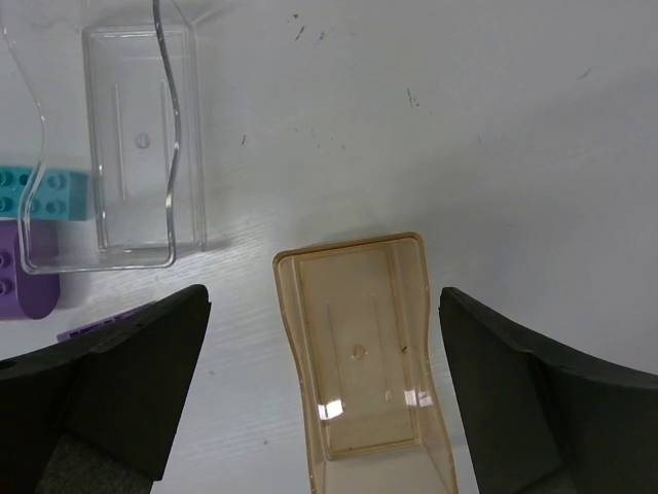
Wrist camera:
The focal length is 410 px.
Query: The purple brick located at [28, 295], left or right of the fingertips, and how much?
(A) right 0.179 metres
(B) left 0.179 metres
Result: B
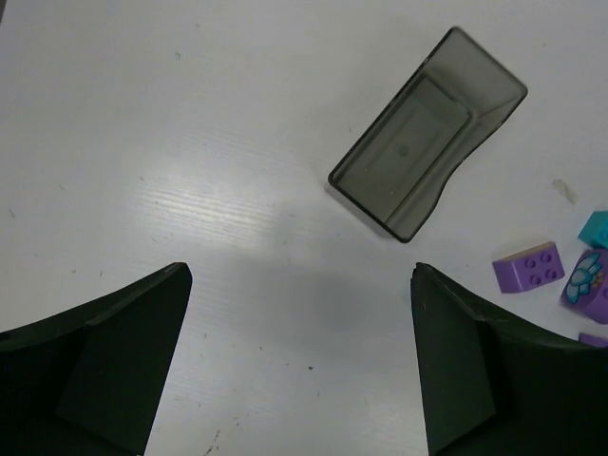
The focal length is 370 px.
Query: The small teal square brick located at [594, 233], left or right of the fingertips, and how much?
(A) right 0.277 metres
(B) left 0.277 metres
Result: A
